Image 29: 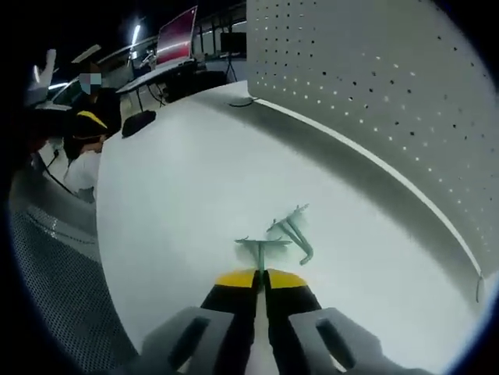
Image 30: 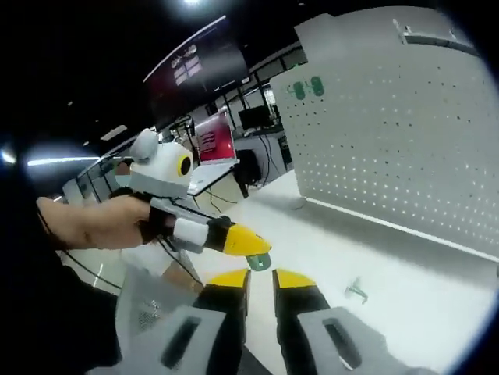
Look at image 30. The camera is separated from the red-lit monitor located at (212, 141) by 78 cm.
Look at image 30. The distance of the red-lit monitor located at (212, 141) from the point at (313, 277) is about 74 cm.
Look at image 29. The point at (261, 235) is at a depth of 14 cm.
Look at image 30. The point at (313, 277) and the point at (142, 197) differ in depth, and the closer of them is the point at (142, 197).
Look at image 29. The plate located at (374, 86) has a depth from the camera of 14 cm.
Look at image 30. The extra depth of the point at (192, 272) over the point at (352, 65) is 17 cm.
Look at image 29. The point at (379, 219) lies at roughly 15 cm from the camera.
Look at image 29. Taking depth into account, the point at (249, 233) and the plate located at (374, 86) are 24 cm apart.
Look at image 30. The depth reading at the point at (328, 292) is 23 cm.
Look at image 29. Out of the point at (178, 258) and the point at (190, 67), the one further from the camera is the point at (190, 67).
